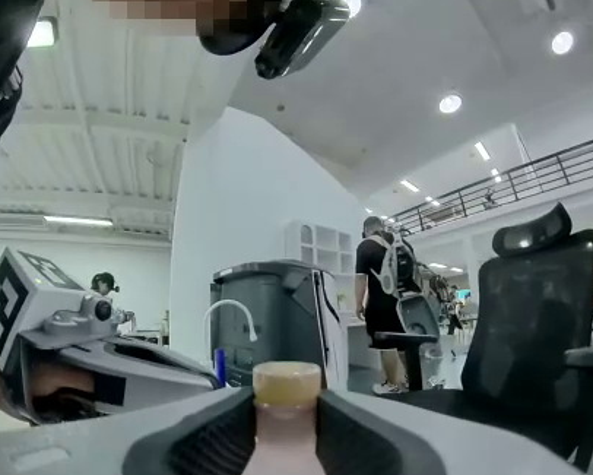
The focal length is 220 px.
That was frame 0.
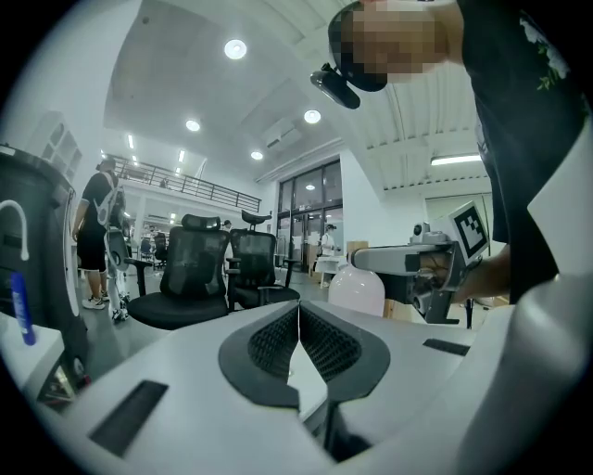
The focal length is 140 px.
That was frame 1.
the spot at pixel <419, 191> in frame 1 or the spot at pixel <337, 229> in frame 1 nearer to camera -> The spot at pixel <419, 191> in frame 1
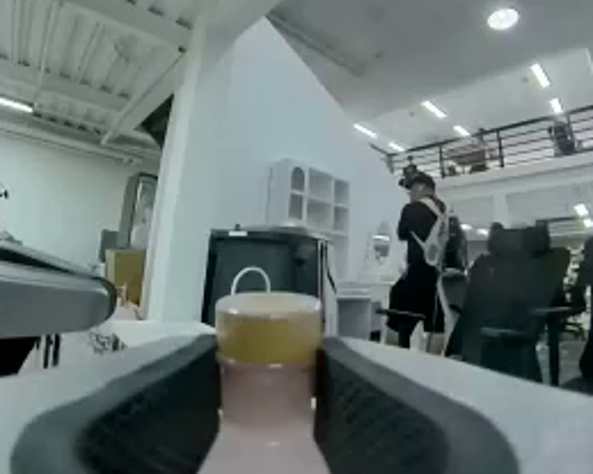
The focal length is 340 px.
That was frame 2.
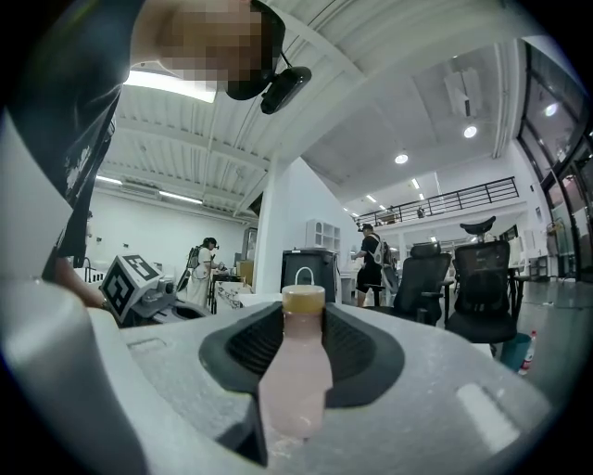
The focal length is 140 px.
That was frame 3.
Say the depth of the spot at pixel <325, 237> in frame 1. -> 3.47 meters
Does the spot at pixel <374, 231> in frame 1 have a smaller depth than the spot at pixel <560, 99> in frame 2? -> Yes
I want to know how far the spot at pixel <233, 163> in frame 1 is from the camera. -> 5.99 meters
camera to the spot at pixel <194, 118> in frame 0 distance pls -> 1.63 meters
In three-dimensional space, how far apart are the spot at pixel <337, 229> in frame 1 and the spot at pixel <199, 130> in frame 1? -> 6.48 meters
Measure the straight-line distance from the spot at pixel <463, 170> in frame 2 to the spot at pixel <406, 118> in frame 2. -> 2.65 meters
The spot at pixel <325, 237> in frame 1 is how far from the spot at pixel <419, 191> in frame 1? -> 2.85 meters
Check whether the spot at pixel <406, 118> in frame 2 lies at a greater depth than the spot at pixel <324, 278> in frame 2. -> Yes
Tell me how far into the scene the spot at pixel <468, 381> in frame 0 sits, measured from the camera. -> 0.62 meters
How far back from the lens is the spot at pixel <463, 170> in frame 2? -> 6.40 meters
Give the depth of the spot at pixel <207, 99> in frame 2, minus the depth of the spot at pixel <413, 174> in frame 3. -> -2.85 meters
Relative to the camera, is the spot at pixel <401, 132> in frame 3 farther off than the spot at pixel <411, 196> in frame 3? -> No
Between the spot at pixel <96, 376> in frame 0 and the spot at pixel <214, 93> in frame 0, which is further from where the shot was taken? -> The spot at pixel <214, 93> in frame 0
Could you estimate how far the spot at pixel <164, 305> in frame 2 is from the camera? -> 1.83 meters
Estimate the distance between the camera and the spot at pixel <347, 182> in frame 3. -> 7.17 meters
